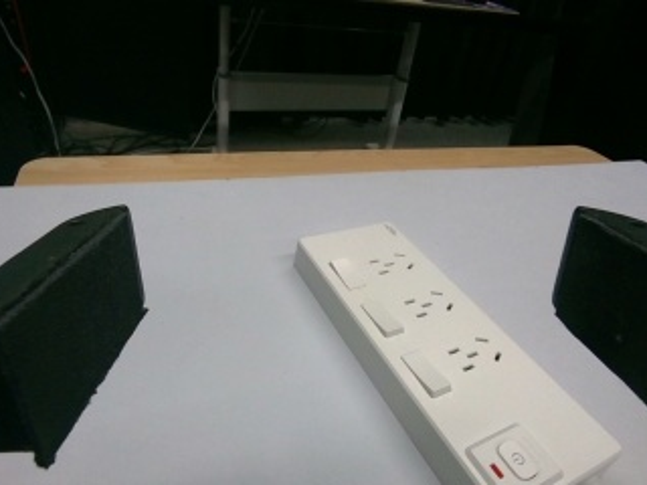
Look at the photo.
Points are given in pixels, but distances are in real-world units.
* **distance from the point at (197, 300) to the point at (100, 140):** 206.1 centimeters
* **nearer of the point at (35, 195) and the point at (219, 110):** The point at (35, 195)
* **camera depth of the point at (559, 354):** 30.5 centimeters
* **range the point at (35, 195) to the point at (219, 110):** 156.3 centimeters
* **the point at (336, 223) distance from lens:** 40.9 centimeters
